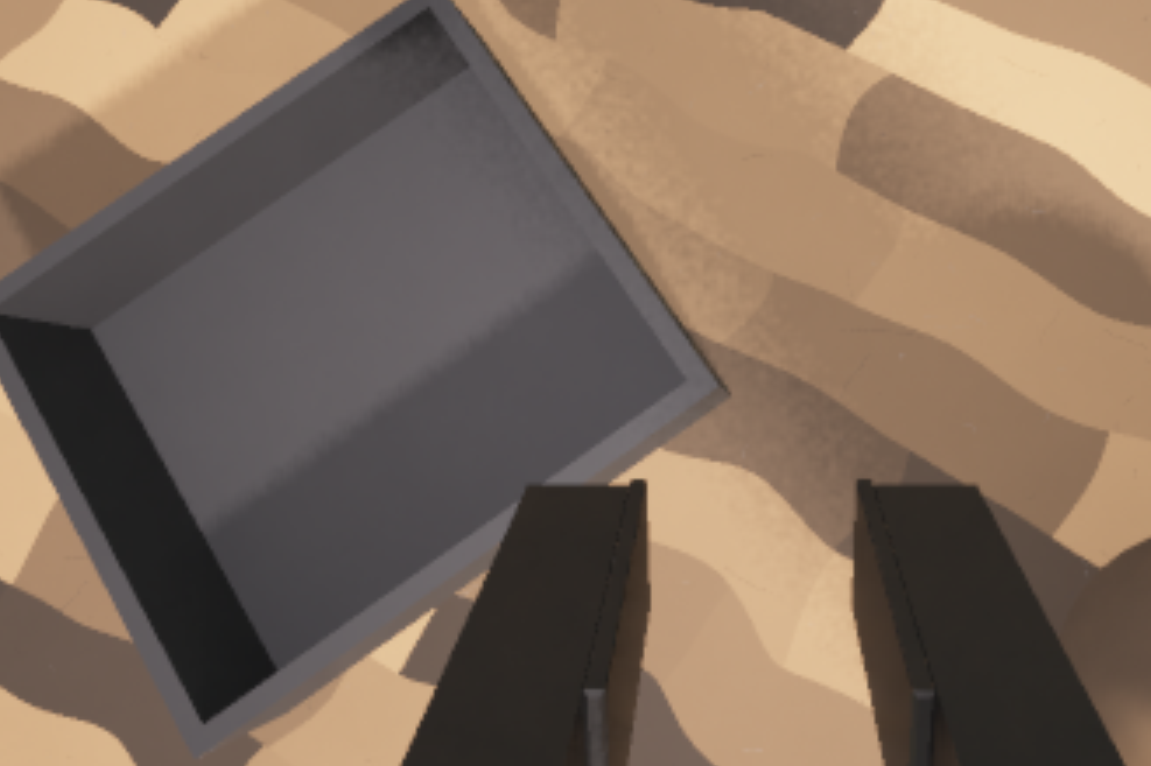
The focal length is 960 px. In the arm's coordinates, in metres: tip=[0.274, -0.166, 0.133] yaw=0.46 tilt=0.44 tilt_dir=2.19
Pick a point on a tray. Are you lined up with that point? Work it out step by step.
Tray: at (334, 365)
Where the gripper would land: (781, 495)
Error right in the image ≈ -0.132 m
Error up in the image ≈ 0.038 m
Image right, in the arm's axes = (cos(yaw), sin(yaw)) = (cos(0.46), sin(0.46)) = (0.896, 0.444)
Image up, in the arm's axes = (-sin(yaw), cos(yaw)) = (-0.444, 0.896)
Move = error right * image right + error up * image up = -0.132 * (0.896, 0.444) + 0.038 * (-0.444, 0.896) = (-0.135, -0.025) m
Goal = tip + move = (0.274, -0.166) + (-0.135, -0.025) = (0.139, -0.191) m
Length of the move = sqrt((-0.135)^2 + (-0.025)^2) = 0.137 m
Lined up (within 0.02 m)? 0.137 >= 0.02, so no
